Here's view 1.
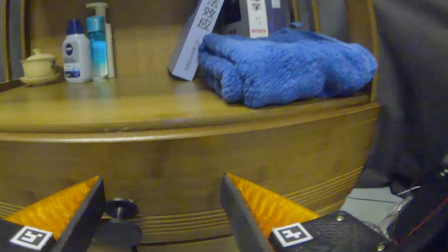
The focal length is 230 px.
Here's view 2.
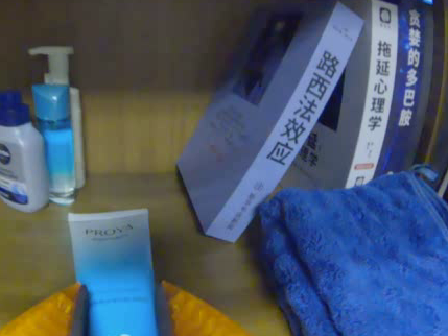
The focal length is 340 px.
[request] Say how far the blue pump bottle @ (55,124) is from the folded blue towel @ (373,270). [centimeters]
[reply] 30.4 cm.
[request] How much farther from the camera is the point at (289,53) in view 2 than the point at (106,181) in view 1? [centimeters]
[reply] 13.3 cm.
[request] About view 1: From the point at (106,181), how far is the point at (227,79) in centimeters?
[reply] 13.3 cm.
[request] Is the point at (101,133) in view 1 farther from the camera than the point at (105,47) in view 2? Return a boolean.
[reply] False
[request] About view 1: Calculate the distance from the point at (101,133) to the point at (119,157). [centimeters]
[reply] 2.6 cm.
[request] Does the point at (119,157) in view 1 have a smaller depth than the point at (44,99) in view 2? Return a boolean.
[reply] True
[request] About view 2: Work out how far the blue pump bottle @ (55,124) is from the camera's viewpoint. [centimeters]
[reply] 29.8 cm.
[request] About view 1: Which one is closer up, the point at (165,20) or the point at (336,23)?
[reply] The point at (165,20).
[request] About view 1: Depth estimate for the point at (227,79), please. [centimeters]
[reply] 18.5 cm.
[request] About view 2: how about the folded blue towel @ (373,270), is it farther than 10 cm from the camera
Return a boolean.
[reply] True
